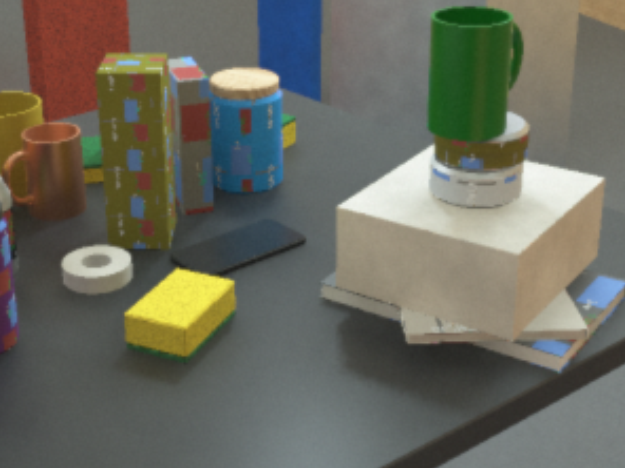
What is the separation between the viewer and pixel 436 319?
1.075 metres

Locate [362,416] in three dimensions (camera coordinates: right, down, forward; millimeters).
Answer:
(40, 150, 984)

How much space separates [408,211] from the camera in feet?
3.549

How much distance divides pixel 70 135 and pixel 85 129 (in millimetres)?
256

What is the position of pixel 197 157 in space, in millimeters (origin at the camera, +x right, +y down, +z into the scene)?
(-129, -87, 1317)

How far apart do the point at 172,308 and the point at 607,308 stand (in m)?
0.406

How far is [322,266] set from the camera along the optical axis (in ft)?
4.026

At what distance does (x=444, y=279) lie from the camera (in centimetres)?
105.6

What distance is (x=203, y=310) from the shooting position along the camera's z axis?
3.502 ft

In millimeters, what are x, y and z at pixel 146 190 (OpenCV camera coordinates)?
(-175, -45, 1231)

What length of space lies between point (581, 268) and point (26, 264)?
56.4cm

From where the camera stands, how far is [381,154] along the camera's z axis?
1.510 meters

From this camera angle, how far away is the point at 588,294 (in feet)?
3.745

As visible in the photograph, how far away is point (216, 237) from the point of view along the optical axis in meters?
1.271

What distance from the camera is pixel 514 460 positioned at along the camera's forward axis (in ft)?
6.799

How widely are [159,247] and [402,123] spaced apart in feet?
5.415
